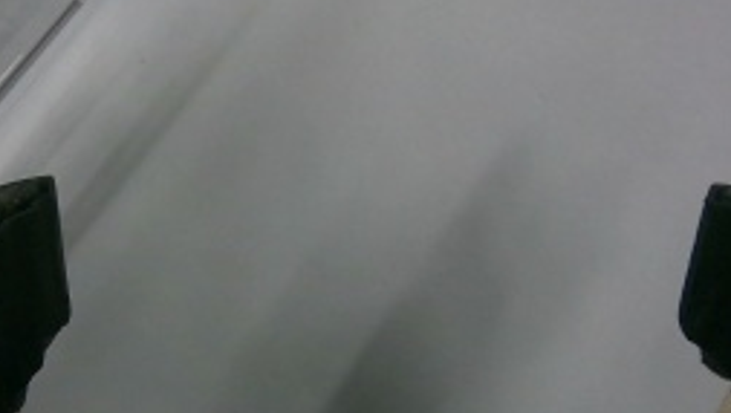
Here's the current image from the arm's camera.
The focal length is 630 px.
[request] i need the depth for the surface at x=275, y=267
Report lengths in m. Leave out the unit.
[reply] 0.153
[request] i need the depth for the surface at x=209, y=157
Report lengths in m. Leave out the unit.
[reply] 0.157
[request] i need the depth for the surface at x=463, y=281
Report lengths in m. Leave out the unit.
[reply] 0.158
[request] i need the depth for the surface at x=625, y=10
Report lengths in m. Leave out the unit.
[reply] 0.176
